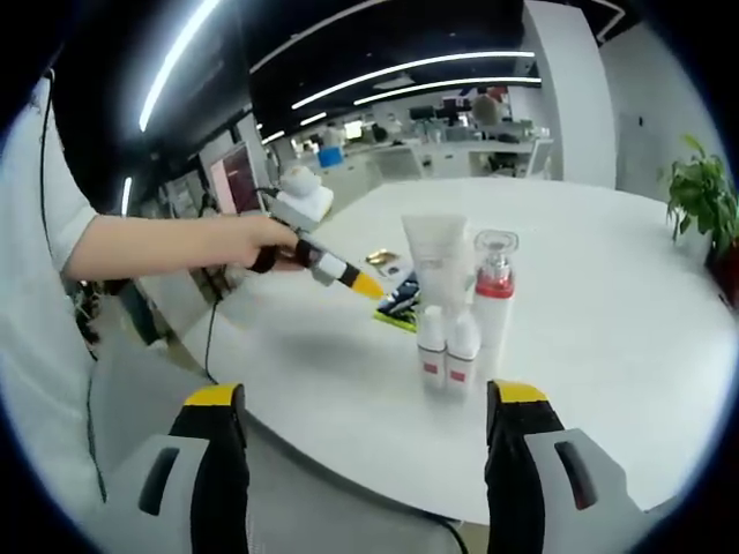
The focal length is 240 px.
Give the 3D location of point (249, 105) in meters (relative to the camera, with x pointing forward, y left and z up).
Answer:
(0.417, 0.269, 0.403)

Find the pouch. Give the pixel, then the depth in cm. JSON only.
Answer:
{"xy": [398, 306], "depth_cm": 39.9}

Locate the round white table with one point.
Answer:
[613,346]

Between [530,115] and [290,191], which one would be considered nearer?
[290,191]

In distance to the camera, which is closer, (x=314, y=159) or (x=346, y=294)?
(x=346, y=294)

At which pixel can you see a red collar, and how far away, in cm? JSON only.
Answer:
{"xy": [494, 290], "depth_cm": 19.2}

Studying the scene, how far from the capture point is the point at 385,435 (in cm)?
22.7

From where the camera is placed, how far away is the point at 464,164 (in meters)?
2.05

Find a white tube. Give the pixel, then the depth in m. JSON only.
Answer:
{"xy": [434, 260], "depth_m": 0.220}

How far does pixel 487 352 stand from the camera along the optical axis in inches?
9.27

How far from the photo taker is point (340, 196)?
2.88 m

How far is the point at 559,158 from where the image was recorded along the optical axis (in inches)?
70.01

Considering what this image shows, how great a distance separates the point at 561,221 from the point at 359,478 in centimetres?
72.2

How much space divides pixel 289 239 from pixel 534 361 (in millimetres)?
340

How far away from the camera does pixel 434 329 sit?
20.2 cm

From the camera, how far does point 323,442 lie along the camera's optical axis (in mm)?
232

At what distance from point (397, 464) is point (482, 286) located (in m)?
0.19

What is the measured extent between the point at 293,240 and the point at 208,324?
40.4cm

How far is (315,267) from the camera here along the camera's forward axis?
0.31 metres

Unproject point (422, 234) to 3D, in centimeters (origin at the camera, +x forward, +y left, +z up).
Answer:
(21.5, -5.1, 4.0)

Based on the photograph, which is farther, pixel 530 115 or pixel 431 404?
pixel 530 115
